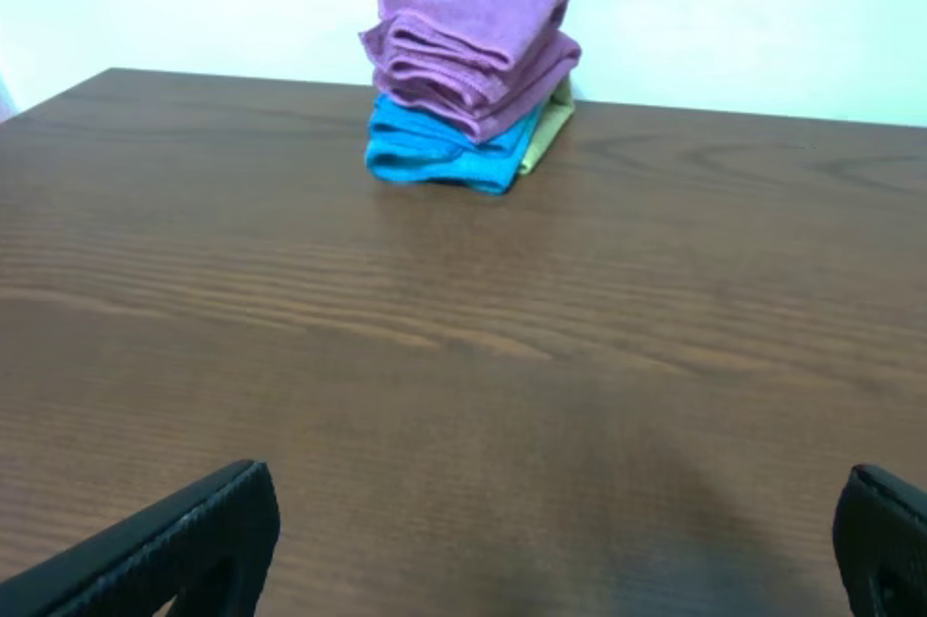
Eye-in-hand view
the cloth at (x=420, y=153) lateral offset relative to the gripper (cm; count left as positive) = 10
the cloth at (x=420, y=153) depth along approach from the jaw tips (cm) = 38
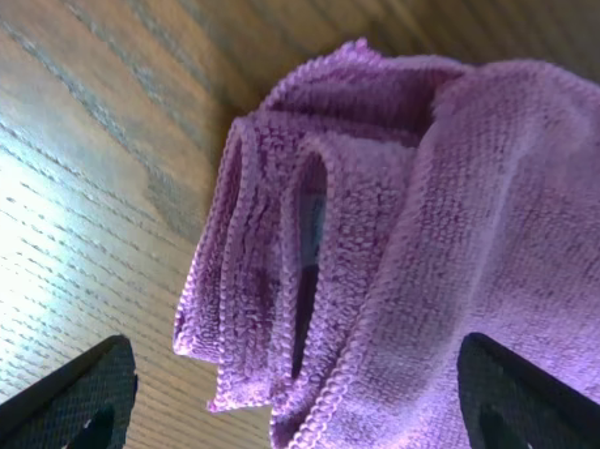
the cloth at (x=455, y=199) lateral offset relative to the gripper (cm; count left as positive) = -4
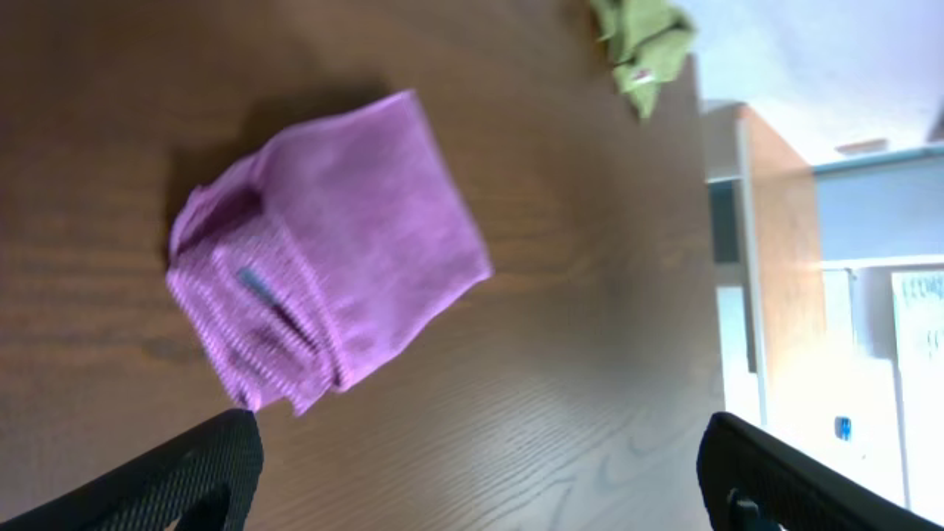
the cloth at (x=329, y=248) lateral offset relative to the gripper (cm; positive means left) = 6
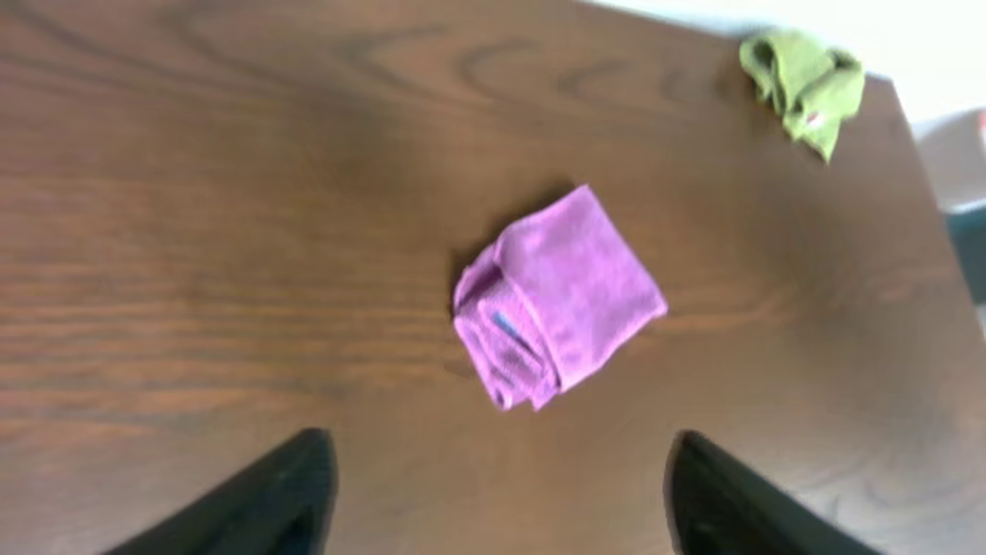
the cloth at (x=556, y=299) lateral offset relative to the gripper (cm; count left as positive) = -4
